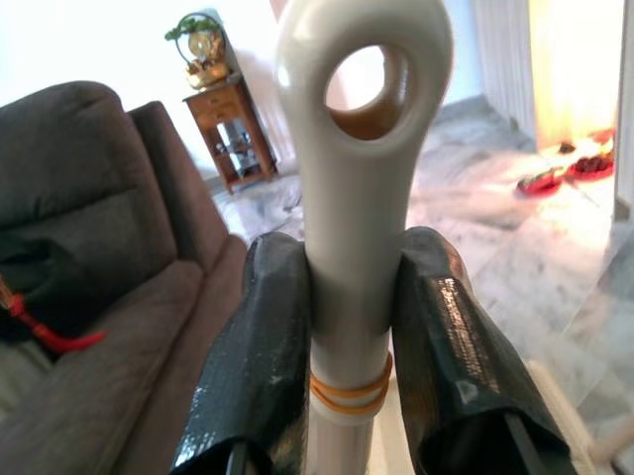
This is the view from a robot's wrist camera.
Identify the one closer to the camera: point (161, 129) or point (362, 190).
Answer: Going with point (362, 190).
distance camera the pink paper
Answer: I'd need a view that shows the pink paper, and this one doesn't.
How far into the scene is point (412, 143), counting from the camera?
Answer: Depth: 66 millimeters.
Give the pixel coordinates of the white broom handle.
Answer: (352, 198)
